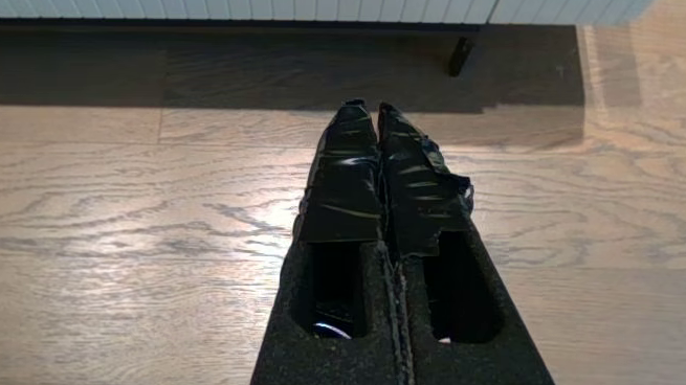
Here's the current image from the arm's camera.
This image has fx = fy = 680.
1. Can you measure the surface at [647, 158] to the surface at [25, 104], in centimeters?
Close to 70.1 cm.
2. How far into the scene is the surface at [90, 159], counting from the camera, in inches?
Looks like 28.8 in.
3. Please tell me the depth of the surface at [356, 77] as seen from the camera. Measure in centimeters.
The camera is 77.4 cm from the surface at [356, 77].
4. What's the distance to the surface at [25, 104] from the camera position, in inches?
Roughly 29.4 in from the viewpoint.
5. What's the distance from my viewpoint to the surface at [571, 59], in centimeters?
Somewhere near 79.3 cm.
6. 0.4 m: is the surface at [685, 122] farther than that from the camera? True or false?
true
